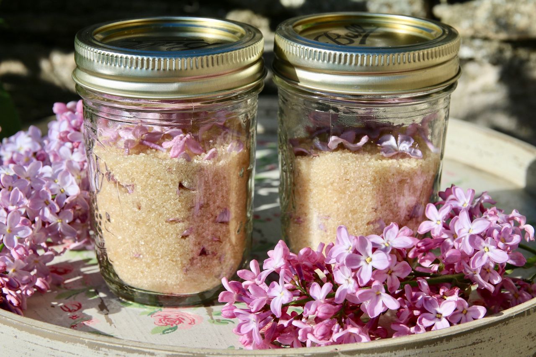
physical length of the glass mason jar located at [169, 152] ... 4 inches
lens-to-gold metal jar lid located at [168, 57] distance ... 13 inches
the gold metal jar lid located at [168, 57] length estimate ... 3 inches
